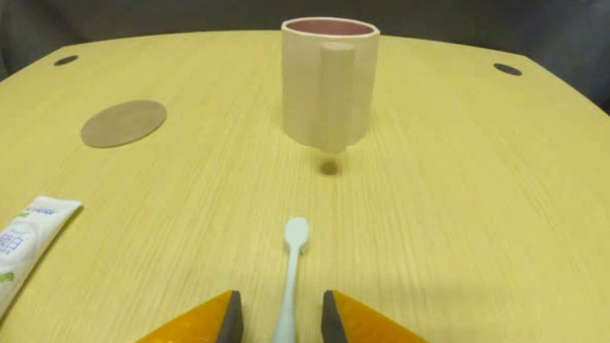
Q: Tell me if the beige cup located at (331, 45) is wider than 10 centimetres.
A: No.
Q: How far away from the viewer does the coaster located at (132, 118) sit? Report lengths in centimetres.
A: 31.0 centimetres.
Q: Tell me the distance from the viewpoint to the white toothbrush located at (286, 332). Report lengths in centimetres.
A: 13.3 centimetres.
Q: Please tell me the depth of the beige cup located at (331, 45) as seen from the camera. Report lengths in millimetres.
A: 193 millimetres.
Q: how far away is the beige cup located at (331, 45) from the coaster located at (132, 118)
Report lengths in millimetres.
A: 223 millimetres.
